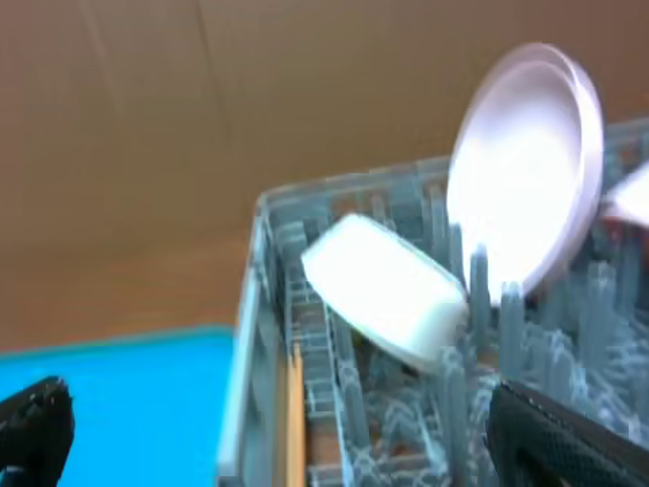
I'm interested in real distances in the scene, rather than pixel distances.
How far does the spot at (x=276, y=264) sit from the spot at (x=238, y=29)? About 305 millimetres.
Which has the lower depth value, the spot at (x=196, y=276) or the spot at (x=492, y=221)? The spot at (x=492, y=221).
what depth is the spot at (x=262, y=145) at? About 594 millimetres.
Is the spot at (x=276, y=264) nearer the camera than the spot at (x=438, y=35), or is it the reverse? The spot at (x=276, y=264).
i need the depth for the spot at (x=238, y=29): About 529 millimetres.
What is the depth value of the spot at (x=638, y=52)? About 552 millimetres.
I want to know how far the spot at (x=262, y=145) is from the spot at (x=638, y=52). About 463 millimetres.
